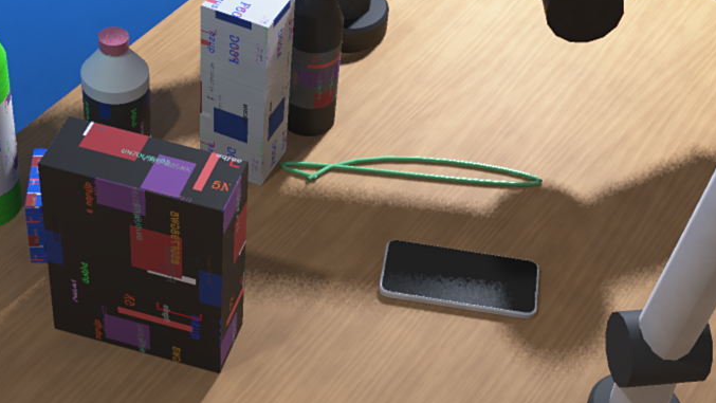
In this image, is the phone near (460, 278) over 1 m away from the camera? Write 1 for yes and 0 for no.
1
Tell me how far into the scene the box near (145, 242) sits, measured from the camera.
The camera is 1.25 m from the box near (145, 242).
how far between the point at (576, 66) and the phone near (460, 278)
Roughly 0.39 m.
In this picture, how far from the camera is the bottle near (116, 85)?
1.46 m or so.
